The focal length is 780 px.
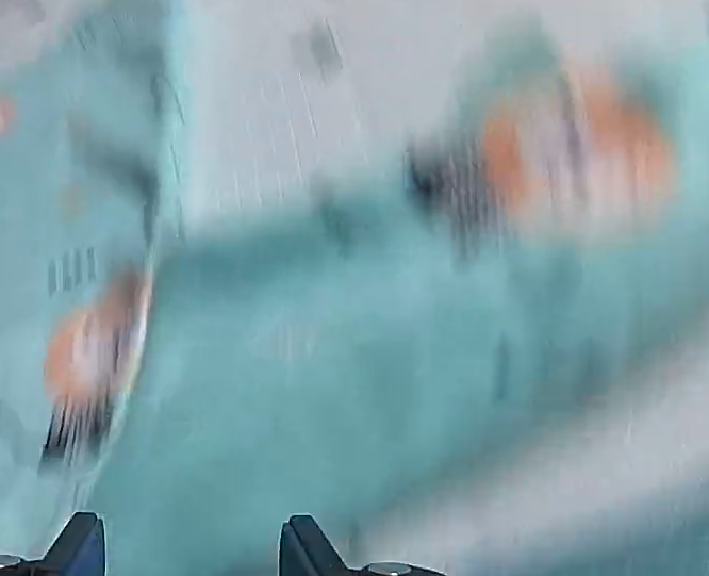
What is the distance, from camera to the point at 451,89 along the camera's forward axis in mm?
285

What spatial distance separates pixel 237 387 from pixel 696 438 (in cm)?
13.8

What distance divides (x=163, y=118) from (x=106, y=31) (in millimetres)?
135

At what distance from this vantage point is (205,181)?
313mm

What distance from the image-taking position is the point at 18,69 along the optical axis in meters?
0.48

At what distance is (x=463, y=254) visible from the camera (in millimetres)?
239

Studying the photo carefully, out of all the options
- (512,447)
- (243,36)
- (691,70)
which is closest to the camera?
(512,447)

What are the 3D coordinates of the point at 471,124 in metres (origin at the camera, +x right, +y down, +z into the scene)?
(0.042, -0.057, 0.271)

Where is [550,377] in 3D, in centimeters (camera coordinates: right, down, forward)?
(5.3, 2.3, 20.5)

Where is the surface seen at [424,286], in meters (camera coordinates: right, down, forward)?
(0.021, 0.000, 0.238)

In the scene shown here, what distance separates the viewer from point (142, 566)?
21.7 cm

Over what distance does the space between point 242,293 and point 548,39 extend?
0.15m

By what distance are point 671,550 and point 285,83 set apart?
9.60 inches

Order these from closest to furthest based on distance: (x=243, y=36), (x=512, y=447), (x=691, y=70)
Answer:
(x=512, y=447) → (x=691, y=70) → (x=243, y=36)

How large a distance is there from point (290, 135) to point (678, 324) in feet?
0.56

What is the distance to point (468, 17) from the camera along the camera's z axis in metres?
0.31

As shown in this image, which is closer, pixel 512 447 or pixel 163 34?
pixel 512 447

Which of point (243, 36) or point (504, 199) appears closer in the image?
point (504, 199)

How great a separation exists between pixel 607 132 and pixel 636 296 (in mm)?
64

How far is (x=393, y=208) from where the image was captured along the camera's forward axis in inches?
10.31

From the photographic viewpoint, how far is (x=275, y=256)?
27.1cm

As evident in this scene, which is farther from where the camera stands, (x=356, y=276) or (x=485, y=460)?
(x=356, y=276)

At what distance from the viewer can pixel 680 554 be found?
0.542 ft
